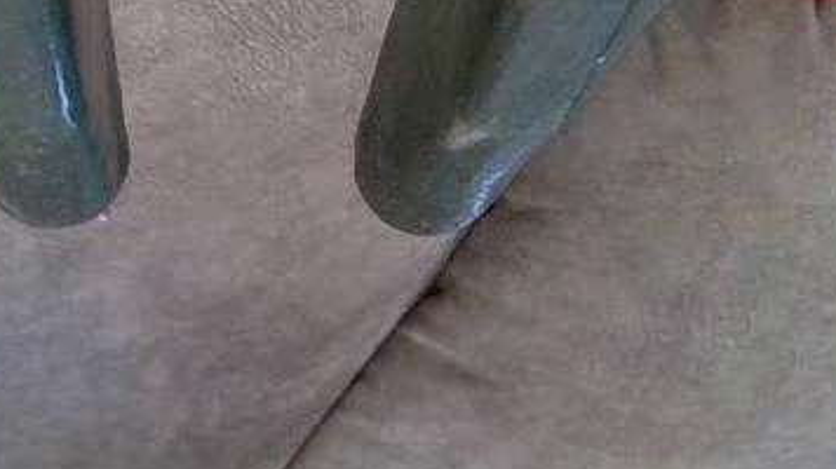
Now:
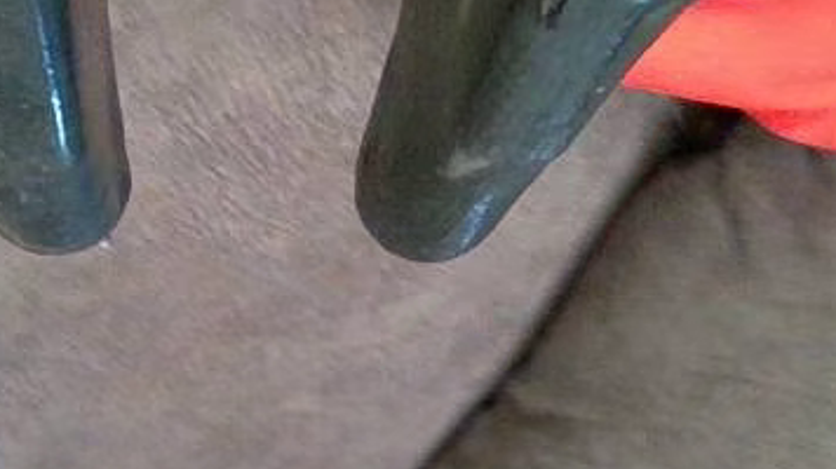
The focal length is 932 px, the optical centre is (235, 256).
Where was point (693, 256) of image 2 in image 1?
[625, 72]
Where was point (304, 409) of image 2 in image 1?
[337, 221]
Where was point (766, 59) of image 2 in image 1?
out of view
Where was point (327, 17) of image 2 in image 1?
out of view
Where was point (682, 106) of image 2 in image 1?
out of view
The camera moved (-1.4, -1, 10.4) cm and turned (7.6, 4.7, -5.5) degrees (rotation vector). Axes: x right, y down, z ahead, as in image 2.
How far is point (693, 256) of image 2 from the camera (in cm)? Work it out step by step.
Same point in image 1: (625, 72)
Lens distortion: small
Without the rotation = (625, 72) rotated by (-7.6, -4.7, 5.5) degrees = (542, 234)
Shift in x = 542 - 693 = -151 px
Pixels from centre = 542 - 235 = 307 px
Depth = (focal length · move right - pixels from centre · move ahead) / shift = (932 · (-1.4) - 307 · 10.4) / (-151) = (-1304.8 - 3192.8) / (-151) = -4497.6 / (-151) = 29.8 cm
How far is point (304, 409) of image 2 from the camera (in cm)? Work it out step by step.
Same point in image 1: (337, 221)
Lens distortion: small
Without the rotation = (337, 221) rotated by (-7.6, -4.7, 5.5) degrees = (257, 351)
Shift in y = 351 - 409 = -58 px
Pixels from centre = 351 - 256 = 95 px
Depth = (focal length · move down - pixels from centre · move ahead) / shift = (932 · (-1) - 95 · 10.4) / (-58) = (-932 - 988) / (-58) = -1920 / (-58) = 33.1 cm
